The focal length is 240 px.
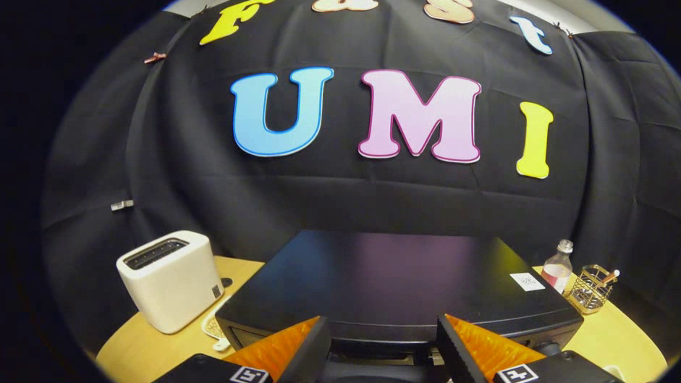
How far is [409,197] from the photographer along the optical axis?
0.66 m

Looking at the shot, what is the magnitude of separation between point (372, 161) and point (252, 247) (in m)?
0.50

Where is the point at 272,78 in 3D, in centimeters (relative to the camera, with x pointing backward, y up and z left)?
(-65.0, 41.2, 22.9)

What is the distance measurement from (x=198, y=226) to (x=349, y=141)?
0.62m

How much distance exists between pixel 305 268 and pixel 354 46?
2.378 feet

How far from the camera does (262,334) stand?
0.14m

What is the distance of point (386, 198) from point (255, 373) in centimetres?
63.8

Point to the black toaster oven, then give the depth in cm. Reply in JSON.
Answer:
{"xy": [394, 282], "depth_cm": 19.5}

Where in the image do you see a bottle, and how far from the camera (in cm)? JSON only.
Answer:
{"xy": [556, 265], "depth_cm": 27.1}

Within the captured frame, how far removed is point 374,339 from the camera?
124mm

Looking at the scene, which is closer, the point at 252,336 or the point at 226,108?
the point at 252,336

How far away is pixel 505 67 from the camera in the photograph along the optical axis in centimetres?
55.9

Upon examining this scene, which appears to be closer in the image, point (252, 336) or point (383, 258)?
point (252, 336)

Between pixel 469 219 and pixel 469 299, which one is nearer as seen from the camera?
pixel 469 299

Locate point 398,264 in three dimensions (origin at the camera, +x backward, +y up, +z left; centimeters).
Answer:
(-23.1, -8.7, -5.9)

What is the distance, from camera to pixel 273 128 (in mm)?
675

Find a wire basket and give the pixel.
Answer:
(593,288)

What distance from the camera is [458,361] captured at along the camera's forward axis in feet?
0.23

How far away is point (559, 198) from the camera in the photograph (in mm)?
603

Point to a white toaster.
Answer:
[169, 278]

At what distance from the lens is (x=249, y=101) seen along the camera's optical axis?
667 millimetres
